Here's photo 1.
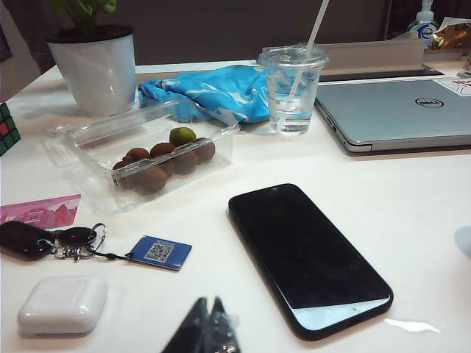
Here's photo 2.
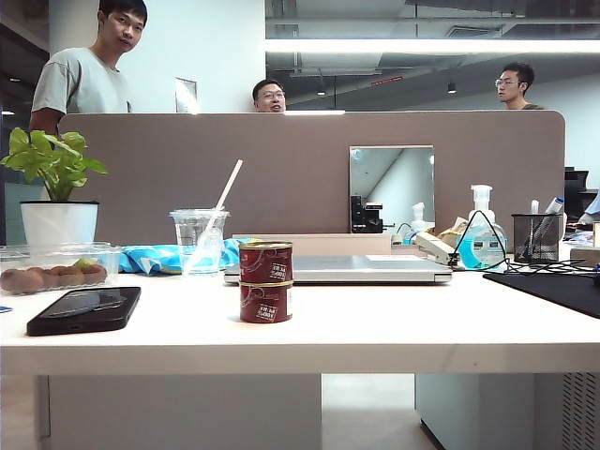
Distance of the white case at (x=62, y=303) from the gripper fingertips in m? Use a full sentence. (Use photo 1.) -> Measured at the fingertips, my distance to the white case at (x=62, y=303) is 0.190 m.
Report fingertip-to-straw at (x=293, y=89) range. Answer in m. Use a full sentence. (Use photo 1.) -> The gap between the jaw tips and the straw at (x=293, y=89) is about 0.393 m.
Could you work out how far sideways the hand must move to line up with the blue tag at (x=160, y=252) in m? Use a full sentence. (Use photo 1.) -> Lining my fingers up with the blue tag at (x=160, y=252) takes a sideways move of 0.065 m to the left.
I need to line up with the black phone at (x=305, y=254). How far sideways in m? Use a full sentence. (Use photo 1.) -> With respect to the gripper tips, the lateral displacement of the black phone at (x=305, y=254) is 0.061 m to the right.
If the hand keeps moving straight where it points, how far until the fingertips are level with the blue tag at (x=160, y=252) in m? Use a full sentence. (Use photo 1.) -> Looking down the gripper's axis, the fingertips are behind the blue tag at (x=160, y=252) by 0.161 m.
